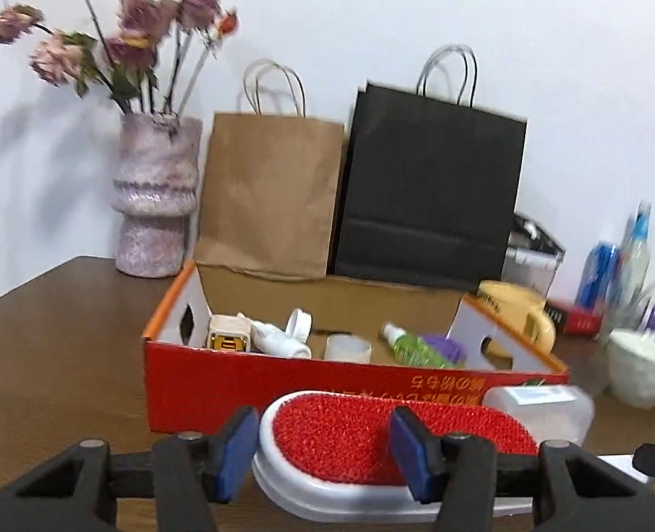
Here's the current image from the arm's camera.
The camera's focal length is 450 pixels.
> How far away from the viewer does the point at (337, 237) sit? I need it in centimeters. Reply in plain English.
Somewhere near 65.2 centimeters.
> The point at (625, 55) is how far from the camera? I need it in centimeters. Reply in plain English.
Estimated at 68.4 centimeters.
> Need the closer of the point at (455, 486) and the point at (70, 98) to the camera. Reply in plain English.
The point at (455, 486) is nearer the lens.
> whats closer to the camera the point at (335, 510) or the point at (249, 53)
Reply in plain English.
Going with the point at (335, 510).
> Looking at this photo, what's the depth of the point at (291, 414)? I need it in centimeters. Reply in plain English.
I'd estimate 14.7 centimeters.
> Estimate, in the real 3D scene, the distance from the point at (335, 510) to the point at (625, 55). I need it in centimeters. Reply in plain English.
It comes to 95.9 centimeters.
